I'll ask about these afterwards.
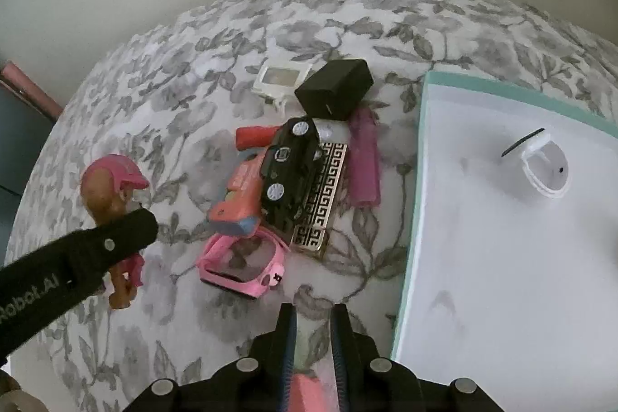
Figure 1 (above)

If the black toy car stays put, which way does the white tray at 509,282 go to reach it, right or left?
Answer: left
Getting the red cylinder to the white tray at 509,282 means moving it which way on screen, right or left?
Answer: right
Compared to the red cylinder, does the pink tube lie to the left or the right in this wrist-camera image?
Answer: right
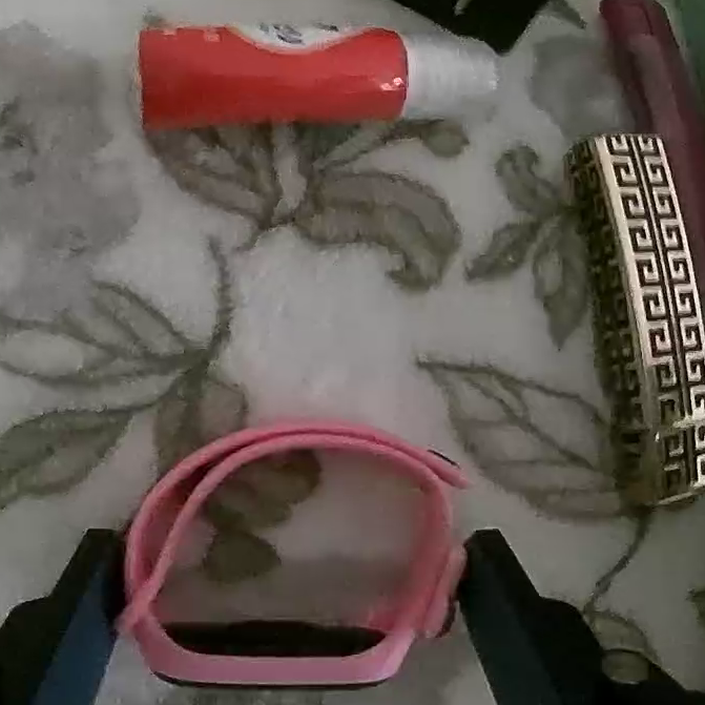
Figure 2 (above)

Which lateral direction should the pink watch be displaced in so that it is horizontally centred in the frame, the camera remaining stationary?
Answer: right
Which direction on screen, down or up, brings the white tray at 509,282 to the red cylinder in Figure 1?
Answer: up
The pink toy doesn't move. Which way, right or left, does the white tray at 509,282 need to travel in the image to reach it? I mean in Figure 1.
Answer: left
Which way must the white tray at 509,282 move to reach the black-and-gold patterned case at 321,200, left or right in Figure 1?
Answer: left
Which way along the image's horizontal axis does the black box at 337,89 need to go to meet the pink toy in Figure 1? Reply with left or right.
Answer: left
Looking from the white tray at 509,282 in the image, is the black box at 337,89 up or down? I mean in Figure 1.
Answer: up
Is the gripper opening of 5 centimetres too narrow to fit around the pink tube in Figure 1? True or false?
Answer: false
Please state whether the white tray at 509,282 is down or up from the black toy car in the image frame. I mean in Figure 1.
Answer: down
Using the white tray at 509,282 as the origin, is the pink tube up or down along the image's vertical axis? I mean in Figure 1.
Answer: up
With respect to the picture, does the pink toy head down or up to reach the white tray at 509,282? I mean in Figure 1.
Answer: down
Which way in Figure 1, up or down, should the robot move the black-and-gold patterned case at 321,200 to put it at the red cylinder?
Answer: up
